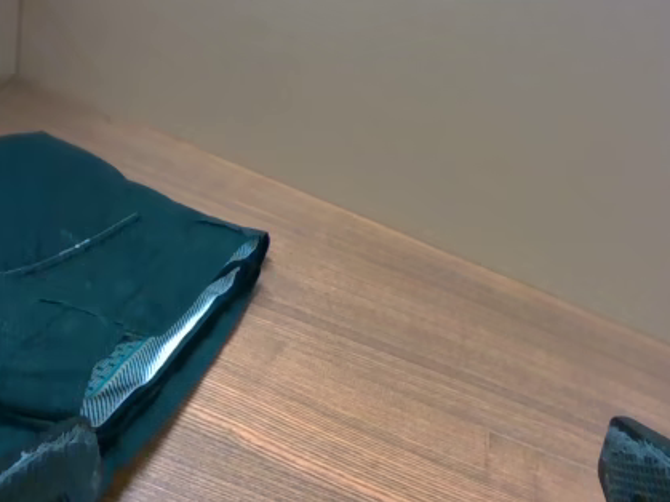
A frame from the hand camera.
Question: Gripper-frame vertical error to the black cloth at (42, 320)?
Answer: It's 0.068 meters down in the gripper's frame.

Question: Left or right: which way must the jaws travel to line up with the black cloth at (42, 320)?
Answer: Left for the black cloth at (42, 320).

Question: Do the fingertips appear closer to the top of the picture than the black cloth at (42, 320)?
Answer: No.

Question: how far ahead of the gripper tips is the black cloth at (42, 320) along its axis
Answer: Looks like 0.146 meters.

